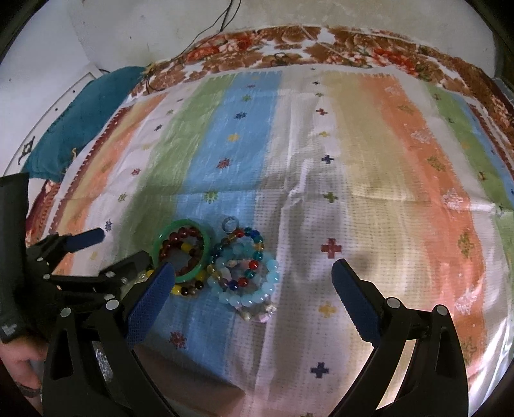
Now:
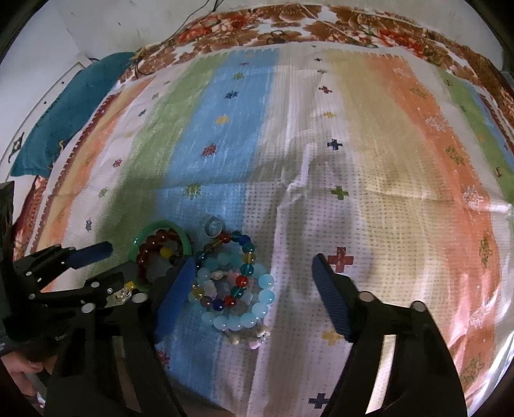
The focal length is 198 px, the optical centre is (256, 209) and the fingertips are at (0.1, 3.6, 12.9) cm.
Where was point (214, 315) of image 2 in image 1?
[230, 295]
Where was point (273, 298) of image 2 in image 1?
[278, 279]
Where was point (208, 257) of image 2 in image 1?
[225, 249]
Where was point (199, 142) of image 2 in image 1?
[214, 157]
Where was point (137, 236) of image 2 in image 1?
[160, 233]
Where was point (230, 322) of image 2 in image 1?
[243, 299]
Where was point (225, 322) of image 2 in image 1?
[239, 300]
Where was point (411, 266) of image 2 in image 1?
[391, 254]
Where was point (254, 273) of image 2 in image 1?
[263, 260]
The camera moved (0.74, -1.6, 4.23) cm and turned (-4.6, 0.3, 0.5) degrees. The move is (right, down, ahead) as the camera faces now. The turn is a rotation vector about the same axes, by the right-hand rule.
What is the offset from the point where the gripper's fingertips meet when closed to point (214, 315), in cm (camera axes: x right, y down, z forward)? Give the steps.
In image 1: (230, 295)
Lens distortion: too large to triangulate
Depth by eye ~ 13.6 cm
Right of the camera ~ -3.3 cm
Down from the camera ~ 8.3 cm
From the fingertips = (right, down, depth) - fingertips = (-3.3, 8.3, 13.6) - (0.1, 3.6, 12.9) = (-3.4, 4.7, 0.7) cm
Between the fingers? no
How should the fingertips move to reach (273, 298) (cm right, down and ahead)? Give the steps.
In image 1: (278, 279)
Lens distortion: too large to triangulate
Depth by eye ~ 13.4 cm
Right of the camera ~ 1.3 cm
Down from the camera ~ 6.5 cm
From the fingertips = (right, down, depth) - fingertips = (1.3, 6.5, 13.4) - (0.1, 3.6, 12.9) = (1.2, 2.9, 0.5) cm
Between the fingers? no
